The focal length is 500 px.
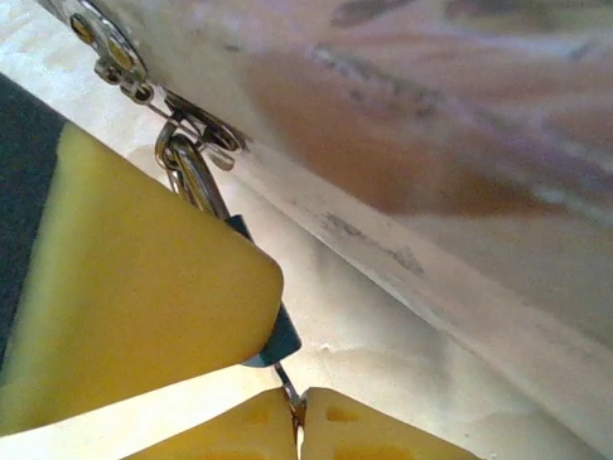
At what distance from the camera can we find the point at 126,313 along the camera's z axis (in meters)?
0.058

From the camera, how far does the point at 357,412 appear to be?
0.081m

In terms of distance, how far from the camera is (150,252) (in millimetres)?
60

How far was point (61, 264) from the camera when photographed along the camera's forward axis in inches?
2.06

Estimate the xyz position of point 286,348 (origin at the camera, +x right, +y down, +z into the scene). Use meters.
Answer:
(-0.003, 0.019, 0.081)

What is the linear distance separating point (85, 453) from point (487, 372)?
0.109 m

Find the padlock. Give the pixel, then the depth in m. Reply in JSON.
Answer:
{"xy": [280, 332], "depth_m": 0.080}

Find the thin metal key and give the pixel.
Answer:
[290, 386]

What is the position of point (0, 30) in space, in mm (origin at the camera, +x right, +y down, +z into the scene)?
(-192, -125, 301)

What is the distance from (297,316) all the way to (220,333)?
60 millimetres

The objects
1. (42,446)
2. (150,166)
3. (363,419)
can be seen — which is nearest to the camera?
(363,419)

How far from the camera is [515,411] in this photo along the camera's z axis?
0.099m

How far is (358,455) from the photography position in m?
0.072

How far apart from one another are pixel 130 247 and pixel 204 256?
0.036 ft

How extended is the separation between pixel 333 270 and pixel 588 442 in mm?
65

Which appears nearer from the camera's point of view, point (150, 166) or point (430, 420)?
point (430, 420)

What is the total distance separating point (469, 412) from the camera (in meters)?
0.102

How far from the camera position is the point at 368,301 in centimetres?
12.2

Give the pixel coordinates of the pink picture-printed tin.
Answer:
(493,87)

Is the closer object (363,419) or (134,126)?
(363,419)
